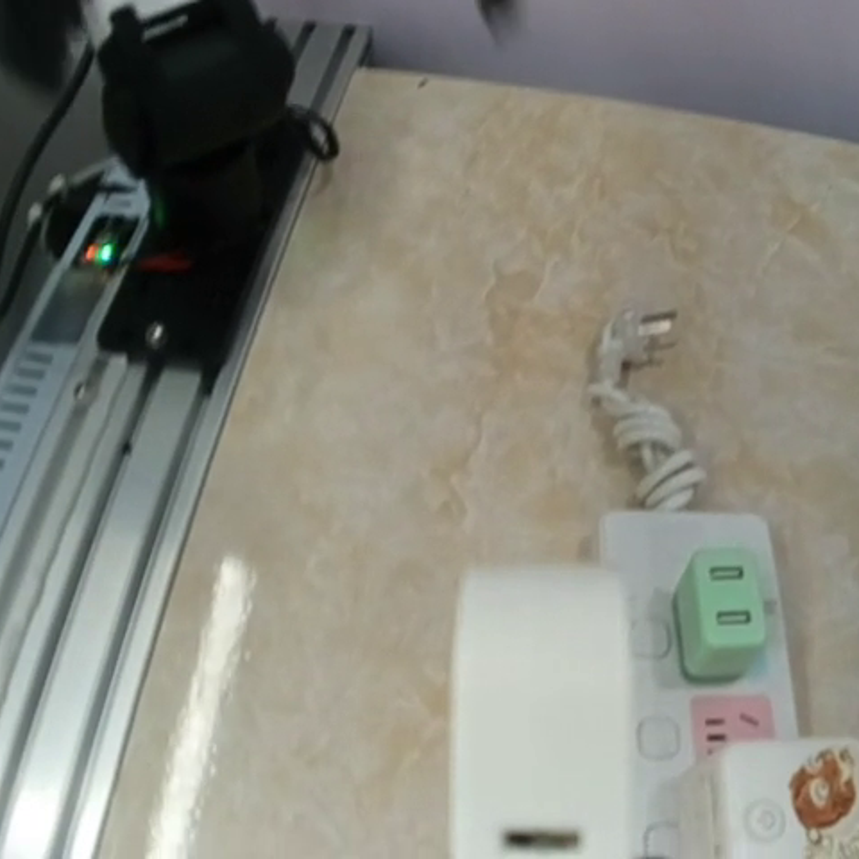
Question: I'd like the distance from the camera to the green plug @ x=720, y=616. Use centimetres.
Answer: about 32.8 cm

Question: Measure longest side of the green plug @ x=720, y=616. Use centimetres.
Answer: about 5.0 cm

